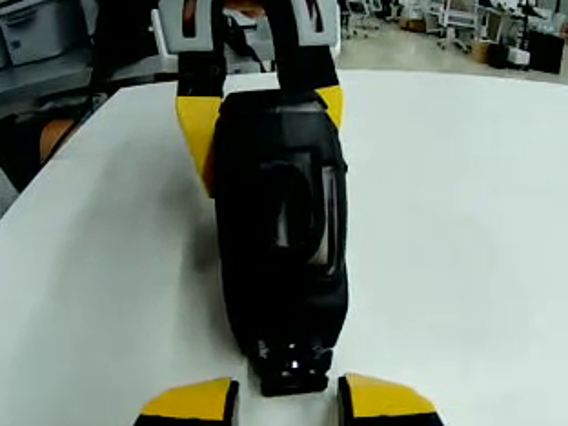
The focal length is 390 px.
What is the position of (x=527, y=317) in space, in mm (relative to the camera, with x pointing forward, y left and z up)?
(150, -113, -50)

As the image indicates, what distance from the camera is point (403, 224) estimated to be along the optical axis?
213 mm

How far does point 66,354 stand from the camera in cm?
14.0

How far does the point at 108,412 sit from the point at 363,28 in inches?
210.16

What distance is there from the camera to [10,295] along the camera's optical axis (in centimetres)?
16.5

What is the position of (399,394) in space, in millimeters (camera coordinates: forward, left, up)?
(94, -31, -50)

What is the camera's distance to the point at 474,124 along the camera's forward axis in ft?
1.122

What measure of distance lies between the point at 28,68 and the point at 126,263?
4.431ft

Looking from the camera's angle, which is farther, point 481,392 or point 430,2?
point 430,2

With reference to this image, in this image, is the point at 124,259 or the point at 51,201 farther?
the point at 51,201

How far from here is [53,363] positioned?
0.135 meters

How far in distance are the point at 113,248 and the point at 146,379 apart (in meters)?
0.090

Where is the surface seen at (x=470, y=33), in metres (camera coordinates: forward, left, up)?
(4.031, -2.329, 2.222)

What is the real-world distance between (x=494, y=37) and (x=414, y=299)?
4.907 meters

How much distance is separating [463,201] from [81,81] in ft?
3.435

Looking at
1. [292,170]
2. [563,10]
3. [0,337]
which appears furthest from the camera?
[563,10]

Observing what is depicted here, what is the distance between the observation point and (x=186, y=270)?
18.6 cm

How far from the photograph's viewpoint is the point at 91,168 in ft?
0.920

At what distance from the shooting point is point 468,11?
3.947 metres

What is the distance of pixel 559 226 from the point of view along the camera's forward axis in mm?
205

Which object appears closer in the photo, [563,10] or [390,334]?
[390,334]

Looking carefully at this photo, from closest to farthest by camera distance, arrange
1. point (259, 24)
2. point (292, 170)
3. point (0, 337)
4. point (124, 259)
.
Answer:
1. point (292, 170)
2. point (0, 337)
3. point (124, 259)
4. point (259, 24)

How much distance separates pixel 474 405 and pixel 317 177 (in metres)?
0.103
